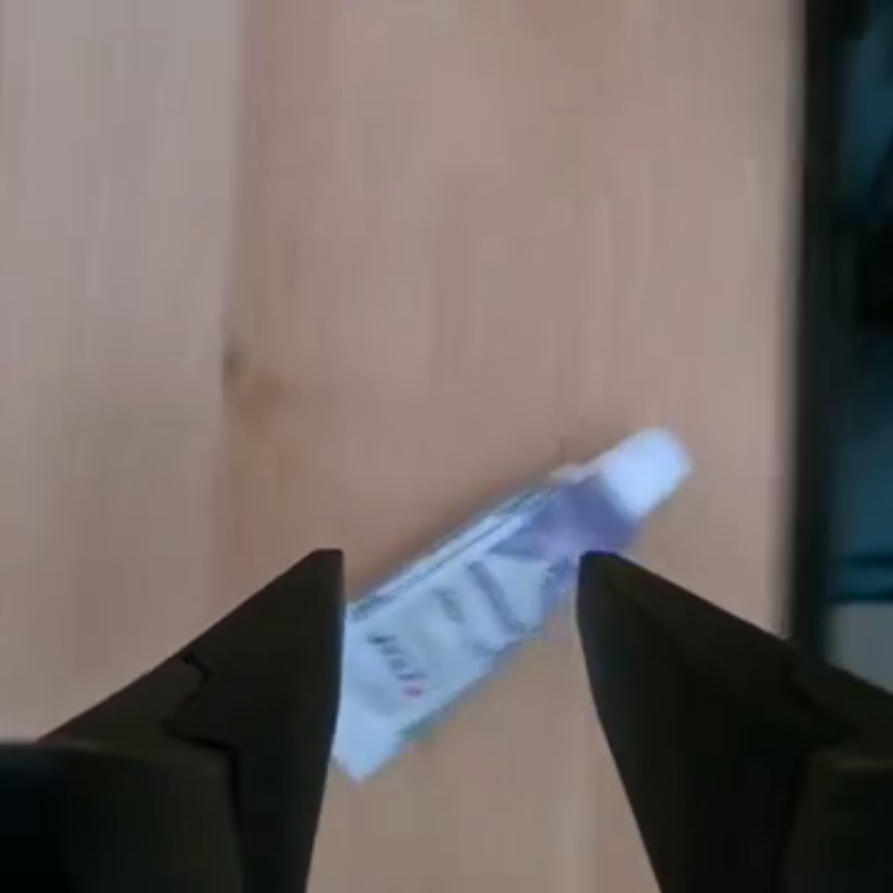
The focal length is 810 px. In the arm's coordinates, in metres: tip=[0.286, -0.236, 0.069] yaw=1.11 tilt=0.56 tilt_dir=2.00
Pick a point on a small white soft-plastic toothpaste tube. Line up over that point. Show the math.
Small white soft-plastic toothpaste tube: pixel (509, 589)
Going straight down, the gripper lands at: (323, 564)
Error right in the image ≈ 0.037 m
Error up in the image ≈ -0.005 m
Image right, in the arm's axes = (cos(yaw), sin(yaw)) = (cos(1.11), sin(1.11)) = (0.445, 0.896)
Image up, in the arm's axes = (-sin(yaw), cos(yaw)) = (-0.896, 0.445)
Move = error right * image right + error up * image up = 0.037 * (0.445, 0.896) + (-0.005) * (-0.896, 0.445) = (0.021, 0.031) m
Target = tip + move = (0.286, -0.236) + (0.021, 0.031) = (0.307, -0.205) m
Distance to move = sqrt(0.021^2 + 0.031^2) = 0.037 m
Lined up already (within 0.02 m)? 0.037 >= 0.02, so no
